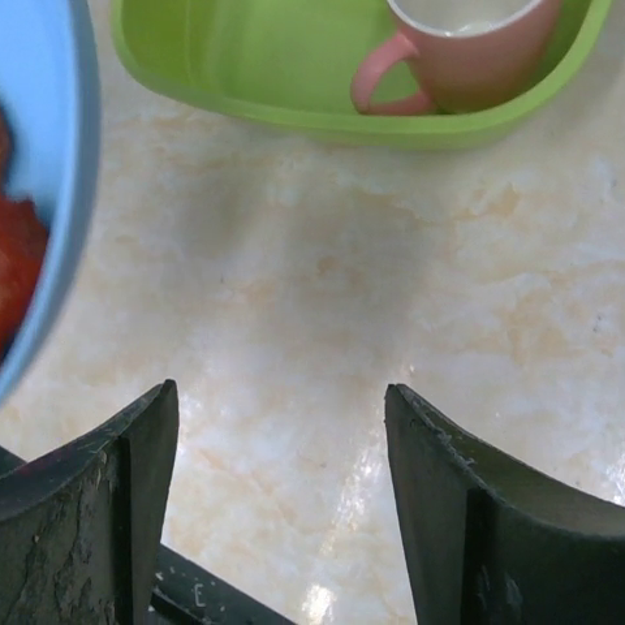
Q: Sideways distance, fingertips to the lime-green plastic tub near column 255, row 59?
A: Left: 0.9 inches.
Q: Tell me whether the jaws would still fall short of the lime-green plastic tub once pushed 30 inches along their axis. Yes or no?
A: No.
